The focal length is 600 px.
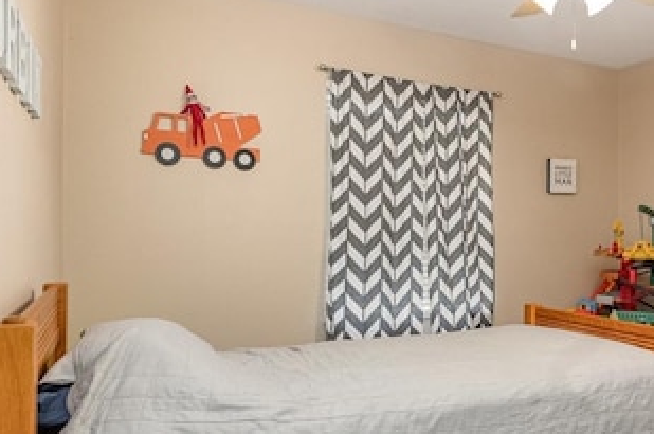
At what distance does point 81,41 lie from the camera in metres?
3.33

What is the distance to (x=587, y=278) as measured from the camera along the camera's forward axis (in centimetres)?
431

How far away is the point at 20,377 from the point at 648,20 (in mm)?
3636

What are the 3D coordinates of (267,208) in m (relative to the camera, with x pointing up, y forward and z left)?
(0.04, 3.58, 0.30)

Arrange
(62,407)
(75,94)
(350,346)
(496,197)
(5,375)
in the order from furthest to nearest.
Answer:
1. (496,197)
2. (75,94)
3. (350,346)
4. (62,407)
5. (5,375)

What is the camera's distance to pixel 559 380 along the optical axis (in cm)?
189

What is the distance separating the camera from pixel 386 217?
12.2 ft

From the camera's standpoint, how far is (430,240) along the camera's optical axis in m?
3.81

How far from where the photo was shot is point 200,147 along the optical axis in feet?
11.4

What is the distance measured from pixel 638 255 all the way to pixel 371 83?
2.10 metres

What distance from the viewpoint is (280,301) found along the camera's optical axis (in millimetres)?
3591

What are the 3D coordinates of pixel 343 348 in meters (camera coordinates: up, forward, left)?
(-0.56, 2.58, -0.09)

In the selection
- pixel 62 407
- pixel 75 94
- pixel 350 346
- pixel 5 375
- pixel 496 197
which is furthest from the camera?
pixel 496 197

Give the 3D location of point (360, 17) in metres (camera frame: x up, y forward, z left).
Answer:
(1.21, 3.78, -0.24)

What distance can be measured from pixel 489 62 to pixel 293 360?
8.79ft

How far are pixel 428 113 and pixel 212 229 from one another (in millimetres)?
1493

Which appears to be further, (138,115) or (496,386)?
(138,115)

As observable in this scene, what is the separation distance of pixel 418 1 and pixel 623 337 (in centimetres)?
216

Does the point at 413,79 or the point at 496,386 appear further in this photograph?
the point at 413,79

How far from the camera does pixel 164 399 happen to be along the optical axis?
1685mm

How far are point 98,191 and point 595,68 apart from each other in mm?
3518

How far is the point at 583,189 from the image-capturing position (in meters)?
4.33

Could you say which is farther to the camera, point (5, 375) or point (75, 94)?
point (75, 94)
